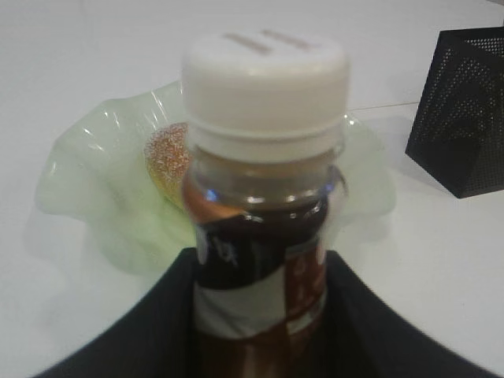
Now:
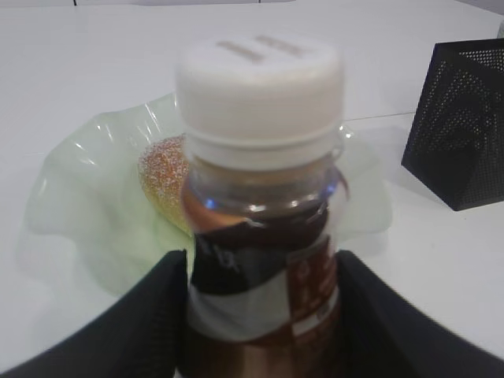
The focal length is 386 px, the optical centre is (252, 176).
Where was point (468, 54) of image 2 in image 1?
[474, 42]
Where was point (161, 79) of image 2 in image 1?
[166, 67]
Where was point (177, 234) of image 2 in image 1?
[183, 218]
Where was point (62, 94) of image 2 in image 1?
[68, 81]
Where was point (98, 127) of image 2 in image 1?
[106, 113]
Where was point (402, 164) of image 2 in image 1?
[406, 152]
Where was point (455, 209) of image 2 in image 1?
[458, 197]
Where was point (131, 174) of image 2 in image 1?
[137, 160]
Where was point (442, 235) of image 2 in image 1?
[444, 222]
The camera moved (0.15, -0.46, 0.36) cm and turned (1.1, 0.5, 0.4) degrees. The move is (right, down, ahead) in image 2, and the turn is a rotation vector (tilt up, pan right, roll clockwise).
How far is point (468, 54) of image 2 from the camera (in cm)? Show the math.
Match in image 1: (474, 42)
Lens distortion: small
Without the rotation = (474, 42) rotated by (-1.1, -0.5, -0.4) degrees = (467, 49)
Parallax in y = 49 − 54 = -5 px, too small to triangulate
Depth by eye ≈ 30.6 cm
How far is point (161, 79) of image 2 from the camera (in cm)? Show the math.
Match in image 1: (166, 67)
Lens distortion: small
Without the rotation = (166, 67) rotated by (-1.1, -0.5, -0.4) degrees = (162, 75)
Parallax in y = 75 − 79 = -4 px, too small to triangulate
Depth by eye ≈ 50.5 cm
